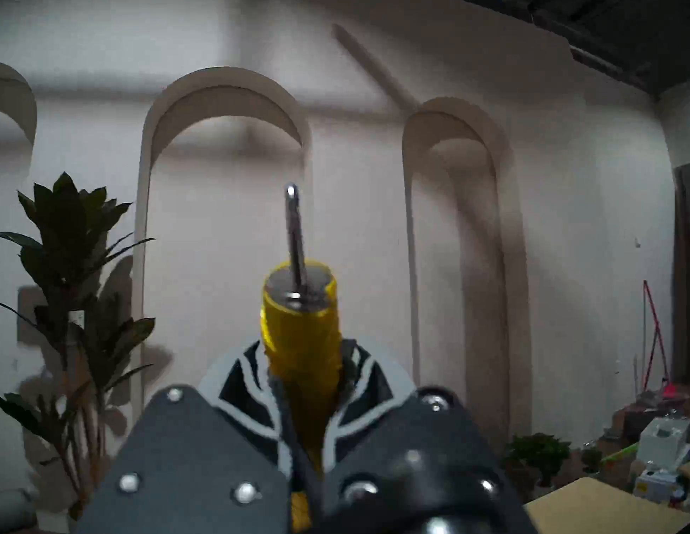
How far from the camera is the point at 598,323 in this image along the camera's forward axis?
221.3 centimetres

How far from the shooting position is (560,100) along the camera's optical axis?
2267 millimetres

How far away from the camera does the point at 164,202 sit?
1.568 meters

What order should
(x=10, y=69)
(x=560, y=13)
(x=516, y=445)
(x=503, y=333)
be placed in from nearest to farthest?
(x=10, y=69), (x=516, y=445), (x=503, y=333), (x=560, y=13)

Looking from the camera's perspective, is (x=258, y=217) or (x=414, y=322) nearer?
(x=258, y=217)

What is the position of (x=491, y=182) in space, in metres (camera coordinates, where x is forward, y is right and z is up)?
(2.237, 0.971, 0.546)

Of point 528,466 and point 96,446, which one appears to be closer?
point 96,446

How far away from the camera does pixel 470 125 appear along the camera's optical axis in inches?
86.23

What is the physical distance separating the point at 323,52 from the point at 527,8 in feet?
5.030

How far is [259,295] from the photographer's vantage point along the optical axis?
170.1 centimetres

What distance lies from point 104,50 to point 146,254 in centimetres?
100.5

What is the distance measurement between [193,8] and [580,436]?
3.405 meters

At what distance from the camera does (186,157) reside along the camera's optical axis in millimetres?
1609

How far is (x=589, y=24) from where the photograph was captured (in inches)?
133.88

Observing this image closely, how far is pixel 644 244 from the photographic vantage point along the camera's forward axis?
283.4 centimetres

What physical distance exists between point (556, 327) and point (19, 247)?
293.2cm

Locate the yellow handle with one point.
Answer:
(300, 333)

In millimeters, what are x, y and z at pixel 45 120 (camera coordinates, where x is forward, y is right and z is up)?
(1214, -1322, 630)

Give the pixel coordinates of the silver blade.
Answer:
(295, 226)
